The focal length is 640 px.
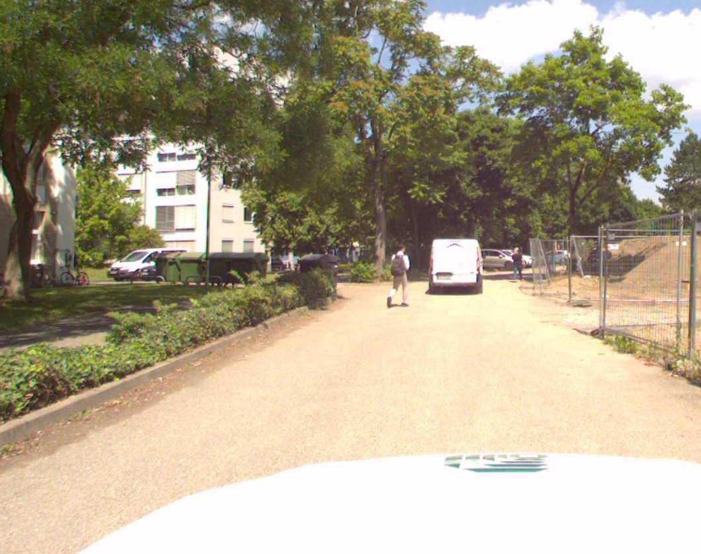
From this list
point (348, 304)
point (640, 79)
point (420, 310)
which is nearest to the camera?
point (420, 310)

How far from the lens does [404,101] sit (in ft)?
88.8

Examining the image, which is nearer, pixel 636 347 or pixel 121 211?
pixel 636 347

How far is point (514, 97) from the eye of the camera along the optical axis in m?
30.1

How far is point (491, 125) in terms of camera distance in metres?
39.9

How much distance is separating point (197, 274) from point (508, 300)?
13560 millimetres

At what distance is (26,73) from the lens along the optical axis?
942cm

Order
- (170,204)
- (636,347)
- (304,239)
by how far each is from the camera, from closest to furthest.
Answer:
1. (636,347)
2. (304,239)
3. (170,204)

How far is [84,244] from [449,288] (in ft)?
109

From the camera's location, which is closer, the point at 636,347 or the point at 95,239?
the point at 636,347

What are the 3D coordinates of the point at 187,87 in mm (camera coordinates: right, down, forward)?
(-2357, -2862, 10194)

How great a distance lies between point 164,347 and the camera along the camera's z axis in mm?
8659

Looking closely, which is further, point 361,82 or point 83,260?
point 83,260

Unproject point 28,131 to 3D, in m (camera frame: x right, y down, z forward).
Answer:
(-6.76, -3.19, 15.50)

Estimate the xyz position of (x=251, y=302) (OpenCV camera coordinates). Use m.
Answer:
(-1.62, 0.42, 12.11)

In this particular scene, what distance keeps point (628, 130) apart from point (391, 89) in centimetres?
1037

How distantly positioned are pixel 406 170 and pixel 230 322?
23634 millimetres

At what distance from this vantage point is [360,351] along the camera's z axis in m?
9.88

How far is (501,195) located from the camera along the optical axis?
135 ft

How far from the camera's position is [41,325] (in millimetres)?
13480

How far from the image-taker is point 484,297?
2118 centimetres

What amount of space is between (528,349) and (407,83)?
19944 millimetres

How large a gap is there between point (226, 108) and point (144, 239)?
46013 millimetres
